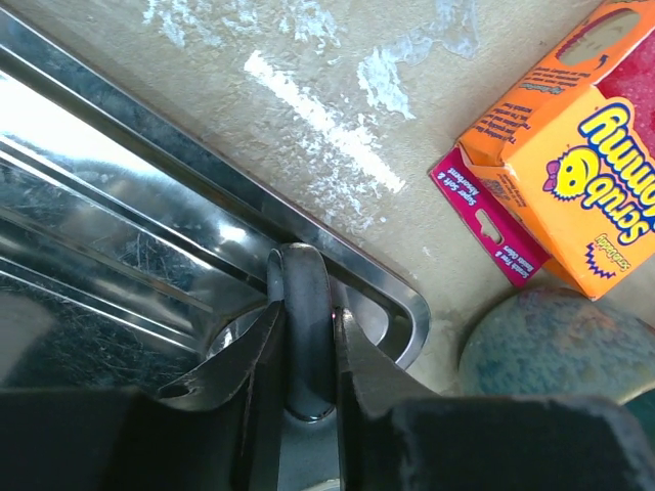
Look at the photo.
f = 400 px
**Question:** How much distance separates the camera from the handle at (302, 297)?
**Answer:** 13.1 cm

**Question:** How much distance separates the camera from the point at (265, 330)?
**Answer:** 11.3 cm

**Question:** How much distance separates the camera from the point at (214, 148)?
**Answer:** 15.6 cm

